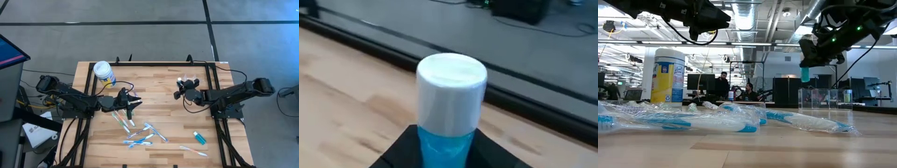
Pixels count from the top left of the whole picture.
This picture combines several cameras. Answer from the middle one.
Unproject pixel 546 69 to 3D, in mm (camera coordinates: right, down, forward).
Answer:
(737, -105, 2098)

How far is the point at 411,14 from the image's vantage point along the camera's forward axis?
2.664 metres

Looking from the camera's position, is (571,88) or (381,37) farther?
(381,37)

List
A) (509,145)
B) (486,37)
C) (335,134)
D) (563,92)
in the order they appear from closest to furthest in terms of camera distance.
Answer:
(335,134), (509,145), (563,92), (486,37)

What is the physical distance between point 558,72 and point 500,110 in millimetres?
1889

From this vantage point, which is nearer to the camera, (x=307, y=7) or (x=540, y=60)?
(x=307, y=7)

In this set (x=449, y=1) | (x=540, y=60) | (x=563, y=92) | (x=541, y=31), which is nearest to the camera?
(x=563, y=92)

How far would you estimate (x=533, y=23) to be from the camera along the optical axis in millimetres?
2703

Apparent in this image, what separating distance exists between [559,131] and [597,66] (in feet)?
7.070

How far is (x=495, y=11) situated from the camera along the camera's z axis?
9.219ft

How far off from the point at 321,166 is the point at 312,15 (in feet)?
1.298

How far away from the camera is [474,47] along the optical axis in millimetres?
2262

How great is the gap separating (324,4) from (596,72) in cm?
263.5

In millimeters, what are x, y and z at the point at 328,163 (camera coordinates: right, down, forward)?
(-126, 84, 257)

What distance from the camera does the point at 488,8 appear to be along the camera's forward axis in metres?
2.958

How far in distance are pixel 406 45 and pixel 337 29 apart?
1741 mm

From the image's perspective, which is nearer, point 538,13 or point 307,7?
point 307,7

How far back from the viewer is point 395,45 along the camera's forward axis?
7.049 ft

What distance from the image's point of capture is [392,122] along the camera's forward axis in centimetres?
31.5

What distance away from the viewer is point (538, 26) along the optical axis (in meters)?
2.687

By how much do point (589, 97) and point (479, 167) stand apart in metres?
2.026

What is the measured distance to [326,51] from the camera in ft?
1.385

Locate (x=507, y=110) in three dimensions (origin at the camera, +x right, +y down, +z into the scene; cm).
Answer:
(7.7, 3.6, 35.7)
